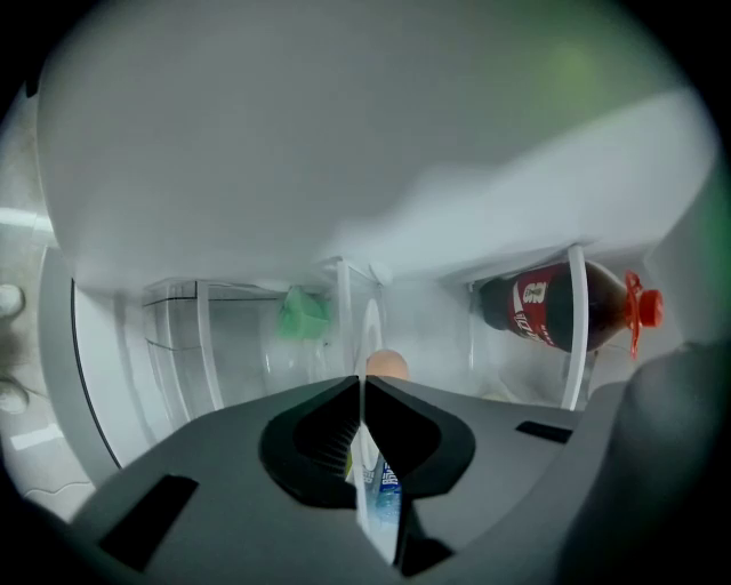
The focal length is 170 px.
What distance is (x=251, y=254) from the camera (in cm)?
11.8

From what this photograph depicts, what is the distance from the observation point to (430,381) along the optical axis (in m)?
0.362

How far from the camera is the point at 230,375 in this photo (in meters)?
0.294

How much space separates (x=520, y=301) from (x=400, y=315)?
0.237 meters

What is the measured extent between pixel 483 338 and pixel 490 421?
1.206ft

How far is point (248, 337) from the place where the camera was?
1.184ft

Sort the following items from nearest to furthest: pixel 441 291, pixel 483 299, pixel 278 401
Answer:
1. pixel 278 401
2. pixel 483 299
3. pixel 441 291

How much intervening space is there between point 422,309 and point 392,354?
9.69 inches

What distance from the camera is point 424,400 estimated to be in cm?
7.1

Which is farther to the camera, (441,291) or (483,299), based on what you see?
(441,291)

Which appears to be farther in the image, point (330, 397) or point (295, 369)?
point (295, 369)

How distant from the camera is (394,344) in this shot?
38.1cm

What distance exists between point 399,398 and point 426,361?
0.334 metres

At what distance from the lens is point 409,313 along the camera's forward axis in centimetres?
37.3

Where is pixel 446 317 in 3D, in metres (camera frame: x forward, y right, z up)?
(0.356, 0.182, -0.057)

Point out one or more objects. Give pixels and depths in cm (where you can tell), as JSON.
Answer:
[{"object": "egg", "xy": [386, 367], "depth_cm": 13.8}, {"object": "plate", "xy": [367, 333]}]

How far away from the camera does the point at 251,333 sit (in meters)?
0.372

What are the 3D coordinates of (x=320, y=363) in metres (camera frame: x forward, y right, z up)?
(0.399, -0.105, -0.179)
